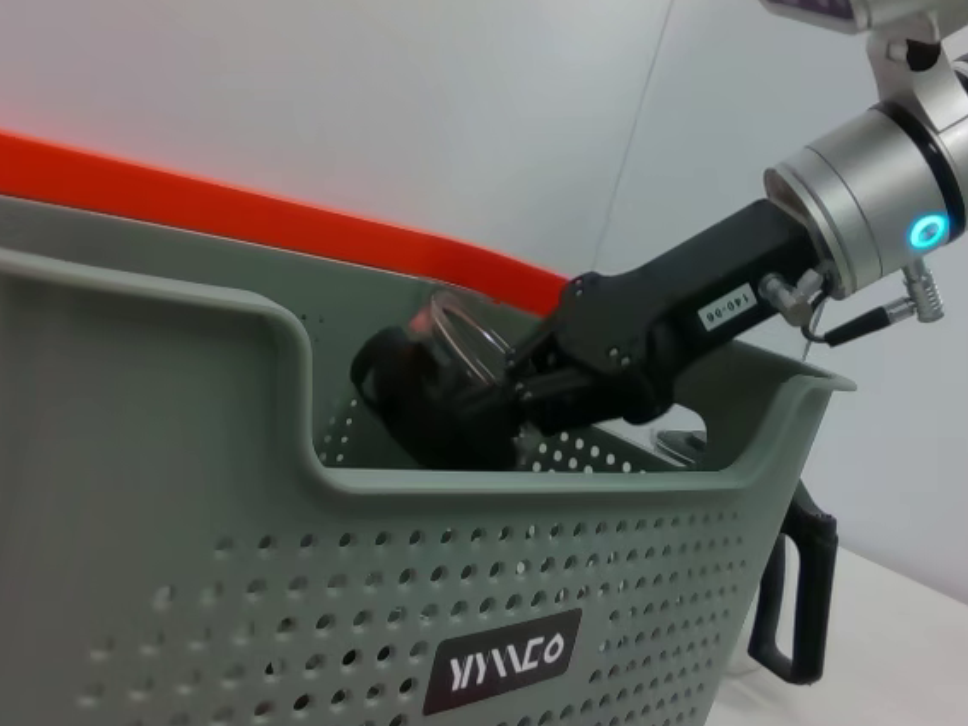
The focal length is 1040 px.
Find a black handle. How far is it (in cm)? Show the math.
Pixel: (810, 526)
Edge pixels: (783, 679), (805, 487)
Size in the image = √((805 - 783)² + (679 - 487)²) = 193 px
Physical size ≈ 10.3 cm
Distance = focal length × physical size / size in the image = 1040 × 10.3 / 193 = 55.5 cm
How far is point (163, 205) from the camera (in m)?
0.44
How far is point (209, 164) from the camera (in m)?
0.46
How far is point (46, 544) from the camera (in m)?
0.19
